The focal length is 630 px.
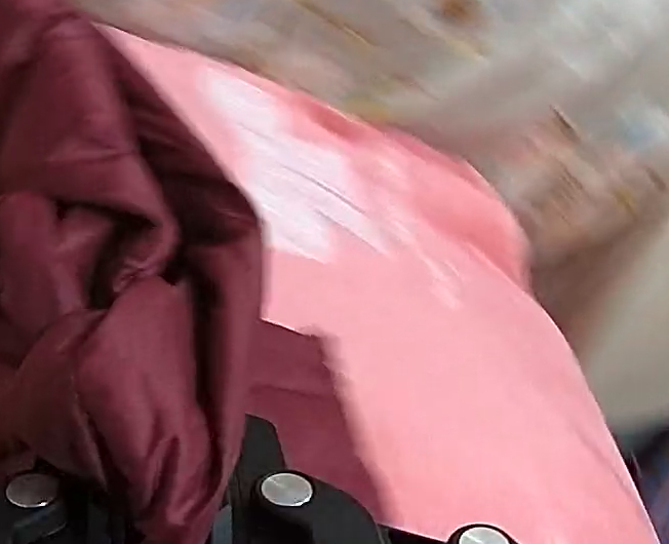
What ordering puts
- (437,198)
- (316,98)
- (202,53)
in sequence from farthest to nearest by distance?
1. (437,198)
2. (316,98)
3. (202,53)

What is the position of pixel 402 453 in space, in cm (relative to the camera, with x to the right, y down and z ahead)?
(6.2, 15.1, 52.1)

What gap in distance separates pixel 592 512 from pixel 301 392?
47.3 cm

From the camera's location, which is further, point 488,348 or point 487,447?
point 488,348

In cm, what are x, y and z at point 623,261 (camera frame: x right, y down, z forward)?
(53.2, -0.7, 107.3)

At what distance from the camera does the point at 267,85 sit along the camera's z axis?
78.1 cm

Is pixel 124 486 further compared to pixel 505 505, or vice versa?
pixel 505 505

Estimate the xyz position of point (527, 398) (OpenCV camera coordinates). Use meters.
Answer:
(0.245, 0.157, 0.756)

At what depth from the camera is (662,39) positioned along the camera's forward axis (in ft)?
2.837

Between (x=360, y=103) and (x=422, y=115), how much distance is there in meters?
0.098

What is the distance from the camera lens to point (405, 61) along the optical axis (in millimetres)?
812

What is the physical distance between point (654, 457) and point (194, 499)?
1518 millimetres

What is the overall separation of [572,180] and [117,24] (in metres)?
0.751

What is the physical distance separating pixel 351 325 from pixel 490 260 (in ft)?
1.498

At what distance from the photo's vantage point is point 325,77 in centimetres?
80.5

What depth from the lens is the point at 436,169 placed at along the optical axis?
3.104 feet

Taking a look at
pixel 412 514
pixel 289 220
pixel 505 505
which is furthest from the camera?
pixel 289 220

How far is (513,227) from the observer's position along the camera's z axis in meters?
1.038

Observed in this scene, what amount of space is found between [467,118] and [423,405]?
49.1 cm

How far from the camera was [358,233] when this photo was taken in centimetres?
73.0

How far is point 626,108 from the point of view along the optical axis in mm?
932

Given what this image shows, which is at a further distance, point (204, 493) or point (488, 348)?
point (488, 348)

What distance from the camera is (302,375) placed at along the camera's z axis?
468mm
